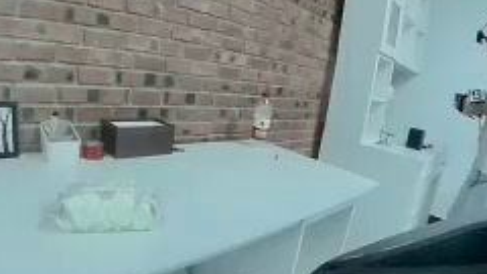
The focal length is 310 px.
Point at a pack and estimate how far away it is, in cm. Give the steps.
Position in the image: (106, 210)
Opposite edges: (53, 208), (159, 208)
Size in the image = 159 − 53 = 106 px
True size ≈ 17.5 cm
Distance = focal length × true size / size in the image = 310 × 17.5 / 106 = 51.2 cm
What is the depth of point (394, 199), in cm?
149.4
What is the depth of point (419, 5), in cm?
191.0
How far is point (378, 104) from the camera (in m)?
1.681
